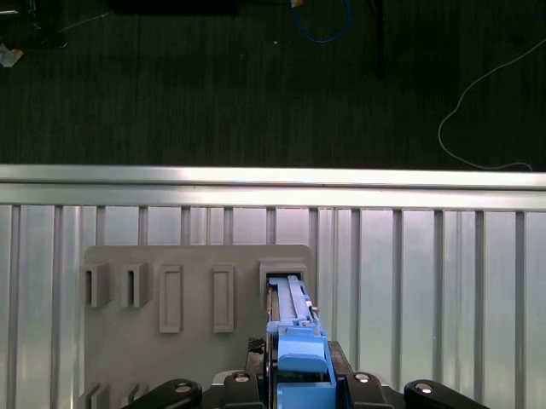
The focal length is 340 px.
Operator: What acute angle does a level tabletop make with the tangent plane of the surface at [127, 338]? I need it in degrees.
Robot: 2
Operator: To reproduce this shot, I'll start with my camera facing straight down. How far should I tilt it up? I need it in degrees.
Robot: 2
